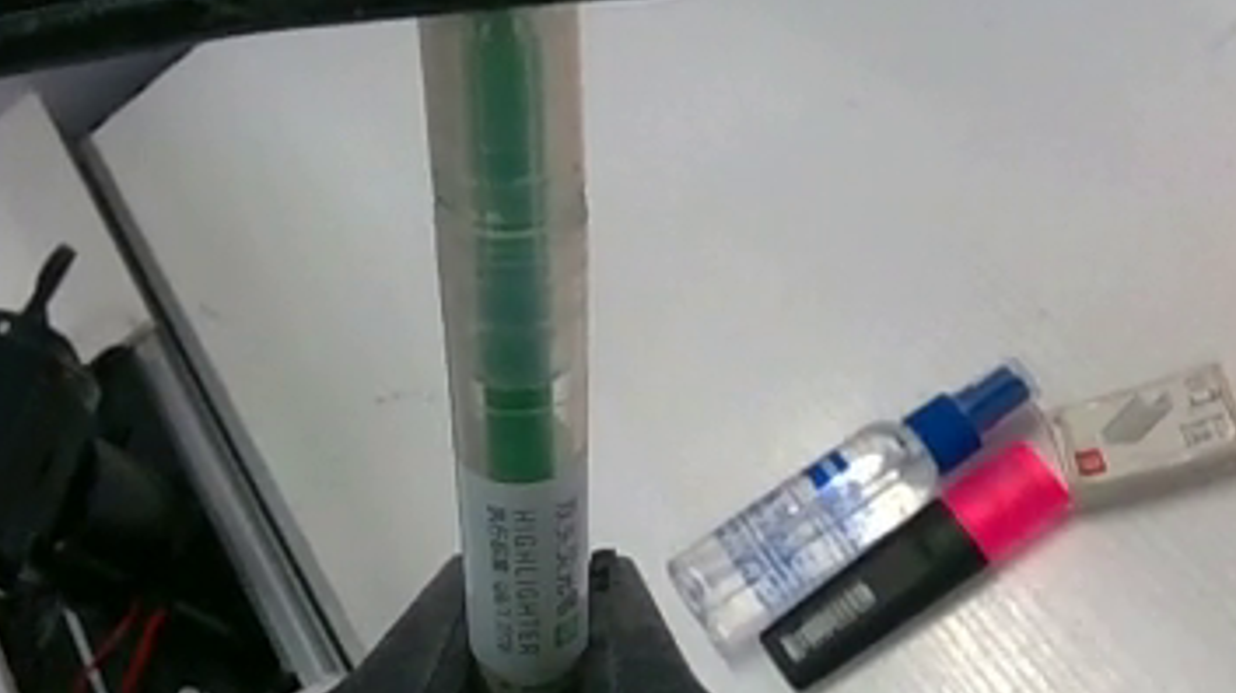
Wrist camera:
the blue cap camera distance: 434 mm
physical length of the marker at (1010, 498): 105 mm
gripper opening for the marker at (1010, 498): 26 mm
